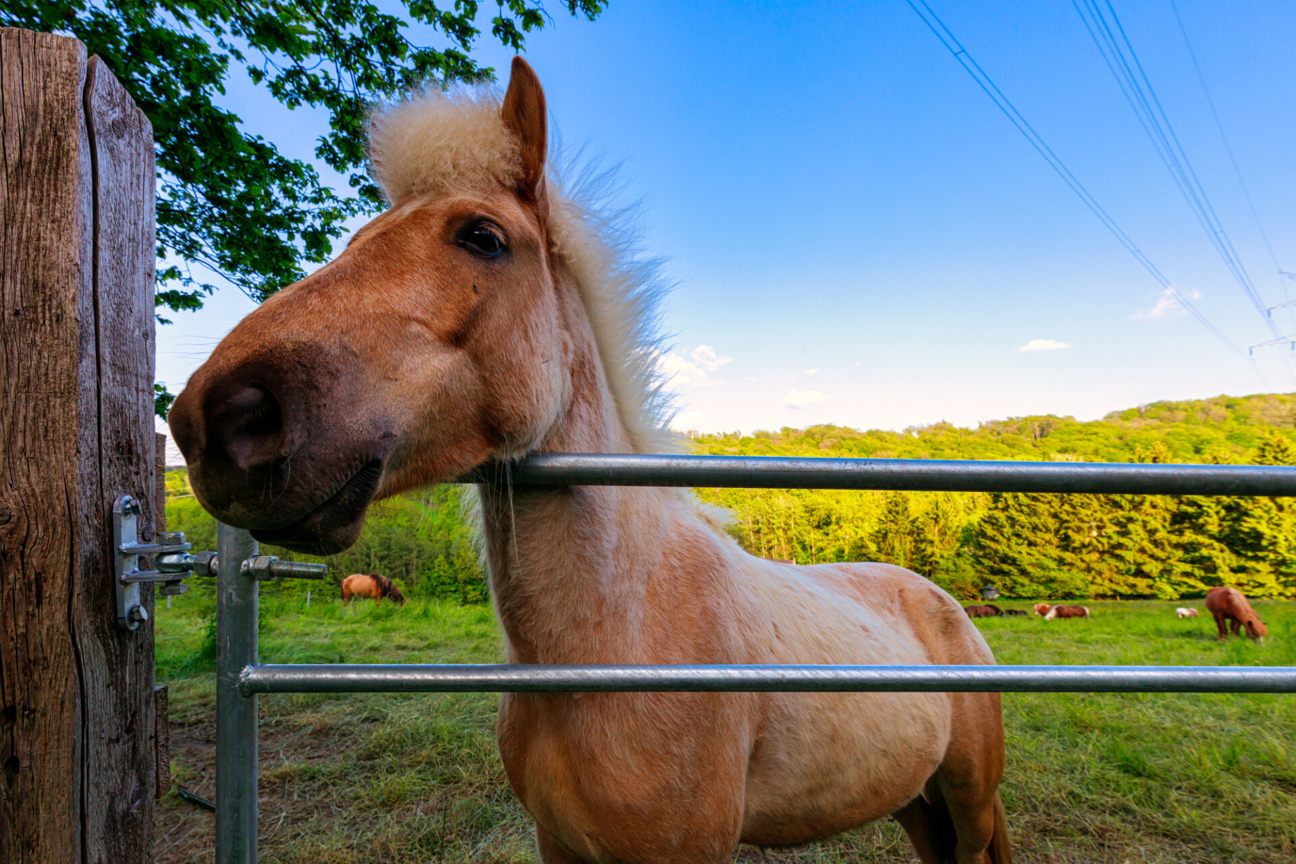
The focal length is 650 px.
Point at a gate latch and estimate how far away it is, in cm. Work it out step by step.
Location: (175, 562)
Edge pixels: (113, 559), (325, 576)
Span in pixels = √((325 - 113)² + (576 - 559)²) = 213 px
Physical span ≈ 20.0 cm
Distance from the camera = focal length × physical span / span in pixels = 650 × 20.0 / 213 = 61.0 cm
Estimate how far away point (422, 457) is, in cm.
69.4
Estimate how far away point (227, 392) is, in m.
0.562
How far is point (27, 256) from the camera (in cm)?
56.1
